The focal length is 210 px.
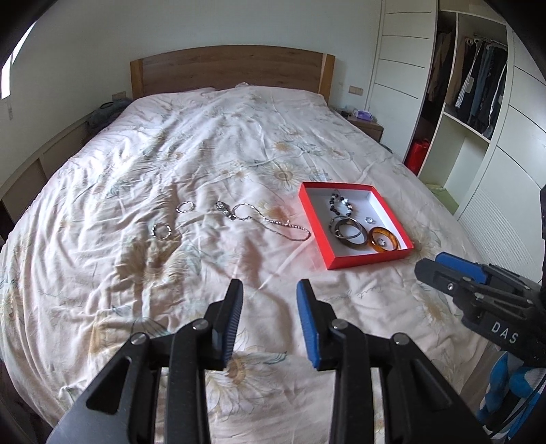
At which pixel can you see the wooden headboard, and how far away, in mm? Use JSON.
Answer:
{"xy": [225, 68], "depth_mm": 1388}

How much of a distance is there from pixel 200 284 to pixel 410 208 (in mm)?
551

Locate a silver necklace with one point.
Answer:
(273, 224)

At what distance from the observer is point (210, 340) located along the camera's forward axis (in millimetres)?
74

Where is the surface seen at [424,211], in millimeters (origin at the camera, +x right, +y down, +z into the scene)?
(442, -54, 483)

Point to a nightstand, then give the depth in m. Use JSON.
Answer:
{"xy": [367, 125], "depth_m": 1.633}

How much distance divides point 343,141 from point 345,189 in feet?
1.478

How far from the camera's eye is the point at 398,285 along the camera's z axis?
0.324 metres

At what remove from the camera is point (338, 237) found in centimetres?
39.4

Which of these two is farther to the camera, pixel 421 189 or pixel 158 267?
pixel 421 189

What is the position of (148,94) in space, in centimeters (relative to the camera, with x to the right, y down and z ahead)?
(-111.0, -123.5, 137.3)

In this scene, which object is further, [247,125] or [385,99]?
[385,99]

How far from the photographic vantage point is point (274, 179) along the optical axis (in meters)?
0.529

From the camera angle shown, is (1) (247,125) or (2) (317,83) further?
(2) (317,83)

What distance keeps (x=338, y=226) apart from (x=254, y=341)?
28.0 cm

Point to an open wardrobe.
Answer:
[478,89]

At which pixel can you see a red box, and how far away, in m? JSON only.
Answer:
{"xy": [316, 232], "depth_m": 0.390}

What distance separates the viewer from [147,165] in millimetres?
545

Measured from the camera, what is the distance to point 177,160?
1.926 ft

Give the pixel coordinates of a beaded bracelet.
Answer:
[340, 202]

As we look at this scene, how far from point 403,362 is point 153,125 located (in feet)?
4.014

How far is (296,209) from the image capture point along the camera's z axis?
459 mm

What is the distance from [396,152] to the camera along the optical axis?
1563mm
